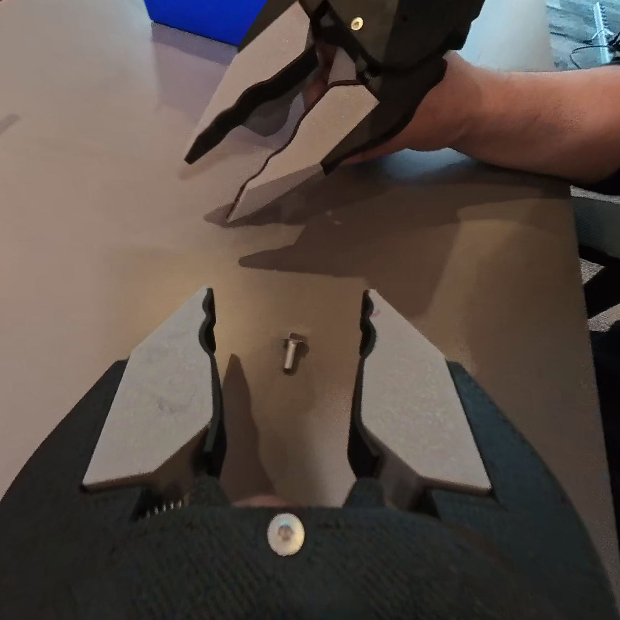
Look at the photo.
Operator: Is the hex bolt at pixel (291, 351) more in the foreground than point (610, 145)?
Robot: Yes
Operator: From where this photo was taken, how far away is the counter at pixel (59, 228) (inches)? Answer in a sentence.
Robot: From the lens, the counter at pixel (59, 228) is about 7.9 inches away.
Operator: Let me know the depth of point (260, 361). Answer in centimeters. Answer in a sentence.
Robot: The distance from the camera to point (260, 361) is 18.4 centimeters.
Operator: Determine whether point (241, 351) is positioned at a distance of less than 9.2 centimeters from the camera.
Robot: No
